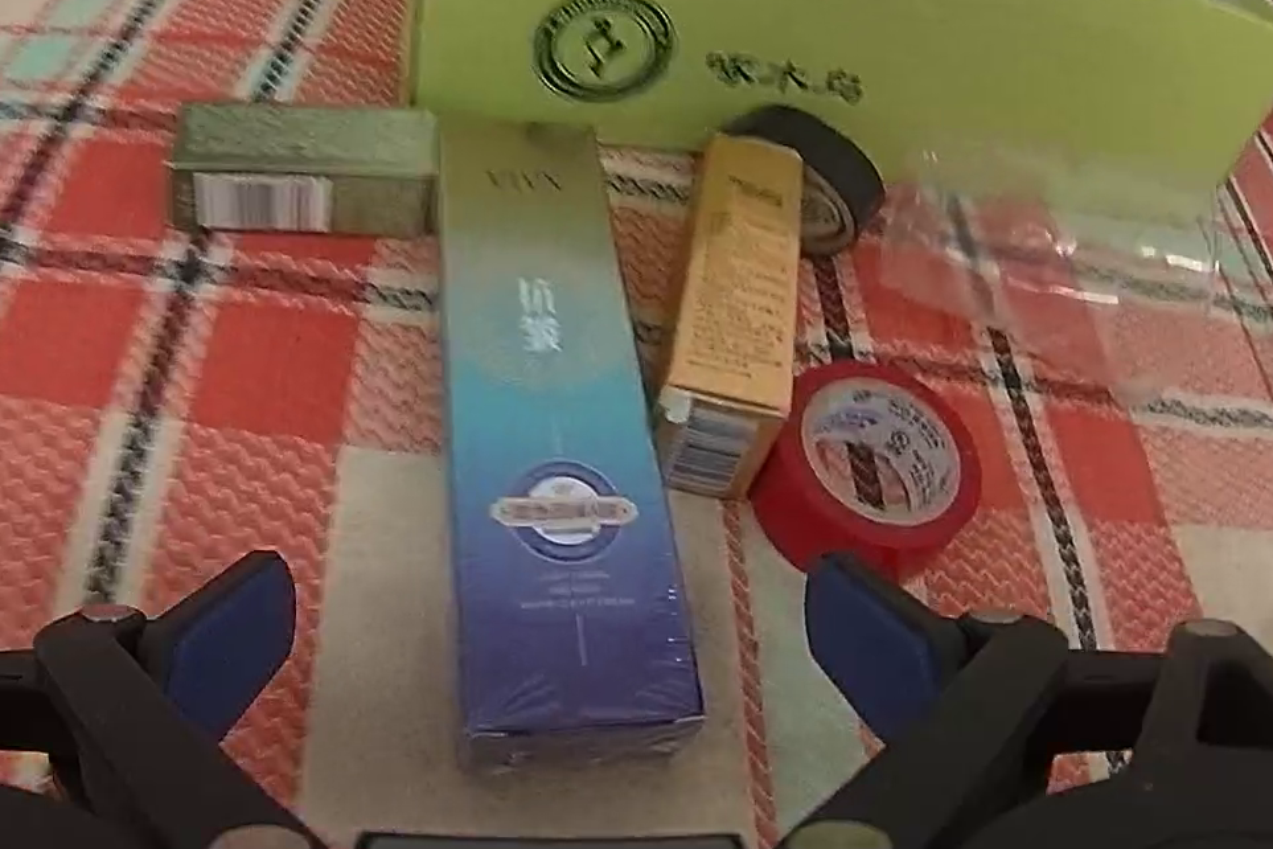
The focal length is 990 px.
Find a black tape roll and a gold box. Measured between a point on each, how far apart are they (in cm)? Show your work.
Black tape roll: pixel (813, 185), depth ≈ 23.5 cm
Gold box: pixel (734, 304), depth ≈ 19.4 cm
Offset in the image plane ≈ 4.2 cm
Depth offset = 23.5 − 19.4 = 4.1 cm
Total distance = √(offset in the image plane² + depth offset²) = √(4.2² + 4.1²) = 5.9 cm
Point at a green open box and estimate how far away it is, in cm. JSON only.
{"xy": [853, 53], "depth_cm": 24.4}
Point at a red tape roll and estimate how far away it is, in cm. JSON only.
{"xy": [866, 470], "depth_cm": 19.5}
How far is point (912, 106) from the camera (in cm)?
25.8
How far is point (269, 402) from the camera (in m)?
0.196
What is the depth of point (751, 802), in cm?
15.6
